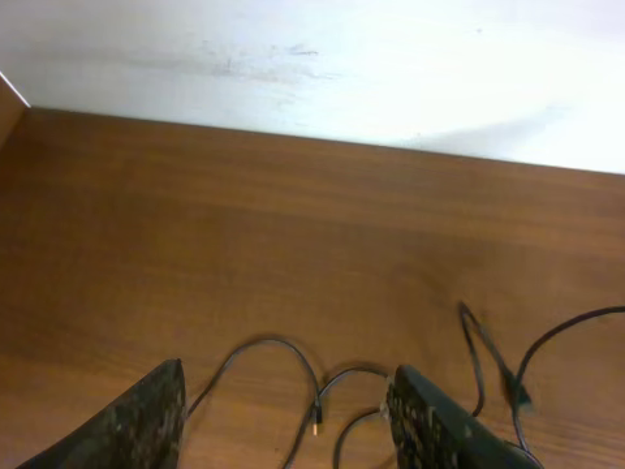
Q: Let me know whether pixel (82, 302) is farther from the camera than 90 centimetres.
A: no
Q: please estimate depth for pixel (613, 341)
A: ~56.6 centimetres
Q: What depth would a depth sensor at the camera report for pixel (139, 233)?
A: ~64.2 centimetres
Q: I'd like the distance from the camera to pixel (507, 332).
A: ~57.3 centimetres
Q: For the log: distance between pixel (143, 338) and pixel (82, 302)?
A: ~11.0 centimetres
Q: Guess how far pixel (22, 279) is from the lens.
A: ~60.7 centimetres
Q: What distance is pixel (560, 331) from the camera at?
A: ~57.3 centimetres
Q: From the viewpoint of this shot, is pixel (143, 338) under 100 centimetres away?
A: yes
